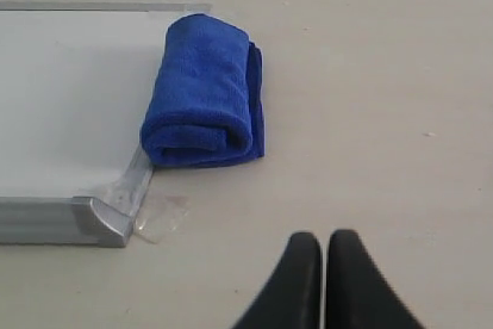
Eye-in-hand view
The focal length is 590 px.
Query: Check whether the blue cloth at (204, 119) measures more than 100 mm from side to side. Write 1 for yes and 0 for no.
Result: 0
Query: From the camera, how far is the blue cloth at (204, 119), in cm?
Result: 37.5 cm
